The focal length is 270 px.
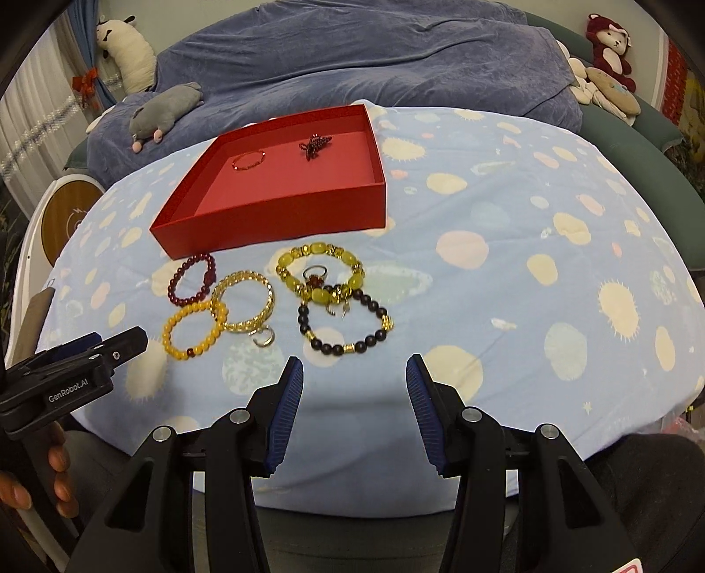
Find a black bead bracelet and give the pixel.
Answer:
[348, 326]

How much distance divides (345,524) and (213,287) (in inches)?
8.79

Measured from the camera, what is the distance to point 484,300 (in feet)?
0.635

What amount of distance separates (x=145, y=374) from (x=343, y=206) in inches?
9.22

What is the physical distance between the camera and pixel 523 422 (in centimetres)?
14.0

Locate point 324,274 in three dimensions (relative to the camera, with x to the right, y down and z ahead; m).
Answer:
(-0.023, -0.018, 0.220)

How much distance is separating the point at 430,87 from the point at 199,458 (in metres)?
1.061

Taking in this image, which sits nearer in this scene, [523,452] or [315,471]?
[523,452]

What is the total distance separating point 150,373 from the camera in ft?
0.614

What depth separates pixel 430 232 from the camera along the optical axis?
0.237 m

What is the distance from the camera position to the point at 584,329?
16.6 cm

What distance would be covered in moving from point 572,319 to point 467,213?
0.143 meters

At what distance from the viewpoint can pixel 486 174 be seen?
0.939 ft

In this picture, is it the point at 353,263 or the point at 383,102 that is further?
the point at 383,102

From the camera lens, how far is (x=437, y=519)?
120 mm

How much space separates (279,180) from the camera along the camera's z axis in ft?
1.043

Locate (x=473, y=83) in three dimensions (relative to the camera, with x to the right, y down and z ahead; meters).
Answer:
(0.434, -0.774, 0.700)

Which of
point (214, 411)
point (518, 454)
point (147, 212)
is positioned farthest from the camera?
point (147, 212)

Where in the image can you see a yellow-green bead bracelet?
(322, 273)
